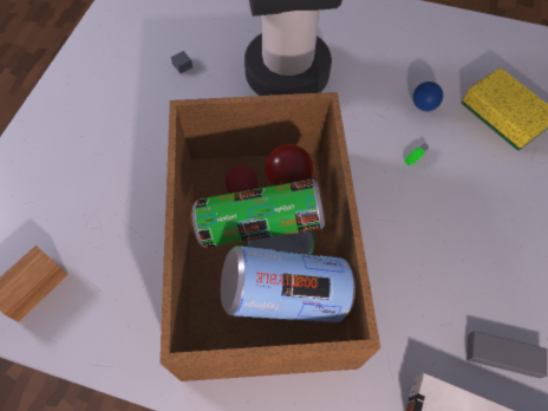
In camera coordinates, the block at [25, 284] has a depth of 21.7 inches.
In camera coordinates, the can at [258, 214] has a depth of 19.2 inches.
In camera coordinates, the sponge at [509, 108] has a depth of 26.8 inches.
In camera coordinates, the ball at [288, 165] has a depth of 21.5 inches.
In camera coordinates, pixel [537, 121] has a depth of 26.4 inches.
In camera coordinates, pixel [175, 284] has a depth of 19.2 inches.
